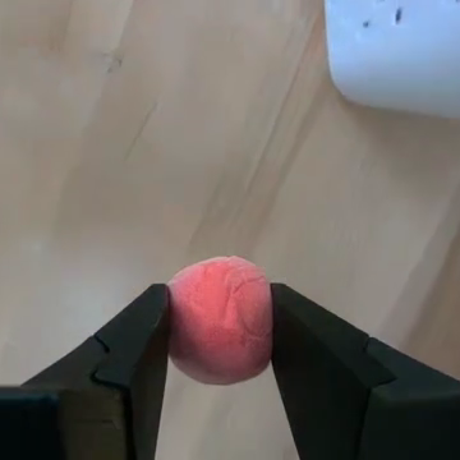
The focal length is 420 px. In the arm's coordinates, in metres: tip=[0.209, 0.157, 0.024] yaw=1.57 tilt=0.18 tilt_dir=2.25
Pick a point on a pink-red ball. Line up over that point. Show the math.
Pink-red ball: at (219, 314)
Spot straight below the gripper: (225, 306)
Offset right in the image ≈ -0.005 m
Offset up in the image ≈ 0.004 m
Image right, in the arm's axes = (cos(yaw), sin(yaw)) = (cos(1.57), sin(1.57)) = (0.001, 1.000)
Image up, in the arm's axes = (-sin(yaw), cos(yaw)) = (-1.000, 0.001)
Move = offset right × image right + offset up × image up = -0.005 × (0.001, 1.000) + 0.004 × (-1.000, 0.001) = (-0.004, -0.005) m
Goal = tip + move = (0.209, 0.157) + (-0.004, -0.005) = (0.205, 0.152) m
Length of the move = √((-0.004)² + (-0.005)²) = 0.006 m
Lined up to begin with (within 0.02 m)? 0.006 < 0.02, so yes
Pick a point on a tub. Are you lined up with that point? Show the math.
Tub: at (452, 58)
Spot straight below the gripper: (225, 306)
Offset right in the image ≈ 0.037 m
Offset up in the image ≈ 0.057 m
Image right, in the arm's axes = (cos(yaw), sin(yaw)) = (cos(1.57), sin(1.57)) = (0.001, 1.000)
Image up, in the arm's axes = (-sin(yaw), cos(yaw)) = (-1.000, 0.001)
Move = offset right × image right + offset up × image up = 0.037 × (0.001, 1.000) + 0.057 × (-1.000, 0.001) = (-0.057, 0.037) m
Goal = tip + move = (0.209, 0.157) + (-0.057, 0.037) = (0.152, 0.194) m
Length of the move = √((-0.057)² + 0.037²) = 0.068 m
Lined up (within 0.02 m)? 0.068 ≥ 0.02, so no
